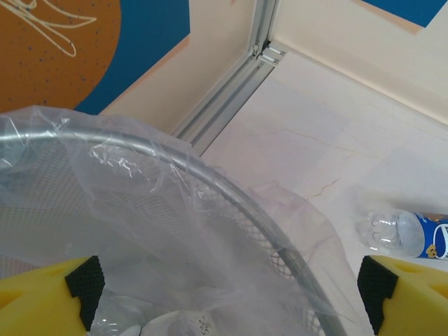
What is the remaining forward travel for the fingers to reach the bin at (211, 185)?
Along where the gripper points, the separation between its tips and the bin at (211, 185) is 4.0 centimetres.
